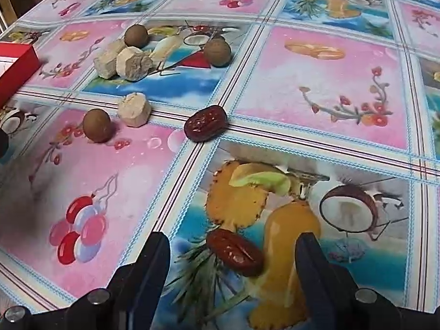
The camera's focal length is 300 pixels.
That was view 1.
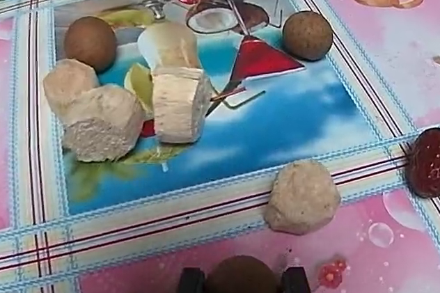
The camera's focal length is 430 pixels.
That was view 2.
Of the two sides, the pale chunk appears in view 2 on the right.
